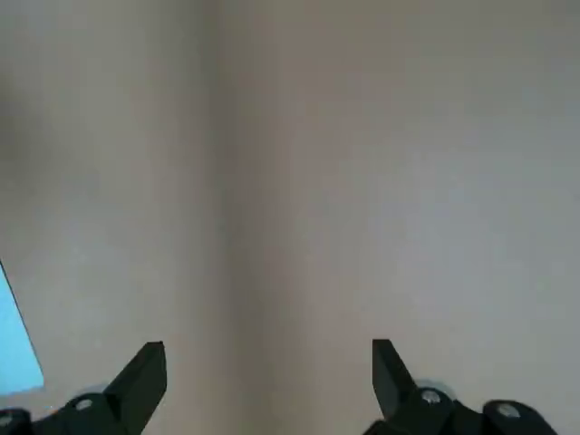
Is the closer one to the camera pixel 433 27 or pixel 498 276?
pixel 433 27

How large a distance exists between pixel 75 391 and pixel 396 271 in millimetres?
574

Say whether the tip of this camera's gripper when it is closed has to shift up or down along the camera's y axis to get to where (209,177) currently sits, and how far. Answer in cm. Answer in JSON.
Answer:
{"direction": "up", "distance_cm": 12.0}

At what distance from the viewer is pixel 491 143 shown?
0.546m

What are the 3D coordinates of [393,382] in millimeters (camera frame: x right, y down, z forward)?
(32, 51, 108)

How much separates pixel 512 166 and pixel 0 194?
0.803 m

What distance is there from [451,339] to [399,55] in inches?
18.49

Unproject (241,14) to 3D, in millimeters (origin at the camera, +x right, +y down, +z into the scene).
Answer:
(-73, -301, 511)

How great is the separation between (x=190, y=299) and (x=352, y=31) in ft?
1.601

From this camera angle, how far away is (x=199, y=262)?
1.865ft

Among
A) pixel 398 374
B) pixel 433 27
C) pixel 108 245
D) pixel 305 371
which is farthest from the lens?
pixel 305 371

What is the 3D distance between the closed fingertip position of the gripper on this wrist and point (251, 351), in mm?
475

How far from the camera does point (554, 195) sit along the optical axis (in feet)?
1.839

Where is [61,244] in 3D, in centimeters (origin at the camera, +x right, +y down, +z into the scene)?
(-36.7, 4.0, 55.6)

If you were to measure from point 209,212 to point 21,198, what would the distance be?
0.293m

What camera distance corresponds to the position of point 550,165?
552 millimetres

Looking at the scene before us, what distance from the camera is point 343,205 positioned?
559mm

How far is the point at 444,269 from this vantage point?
57.6 centimetres

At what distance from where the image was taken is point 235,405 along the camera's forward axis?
23.99 inches

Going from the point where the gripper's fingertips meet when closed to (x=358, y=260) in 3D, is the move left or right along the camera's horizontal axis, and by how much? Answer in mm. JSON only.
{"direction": "right", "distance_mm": 118}

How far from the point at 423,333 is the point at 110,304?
0.525 meters

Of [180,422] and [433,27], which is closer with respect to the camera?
[433,27]

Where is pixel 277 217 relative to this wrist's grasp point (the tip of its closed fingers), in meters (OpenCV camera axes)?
(-0.013, -0.058, 0.406)

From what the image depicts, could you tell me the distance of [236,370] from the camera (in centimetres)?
59.9

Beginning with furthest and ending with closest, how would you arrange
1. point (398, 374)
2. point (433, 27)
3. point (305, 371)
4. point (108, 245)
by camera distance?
point (305, 371) → point (108, 245) → point (433, 27) → point (398, 374)

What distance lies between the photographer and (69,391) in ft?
1.921

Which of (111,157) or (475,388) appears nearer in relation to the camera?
(111,157)
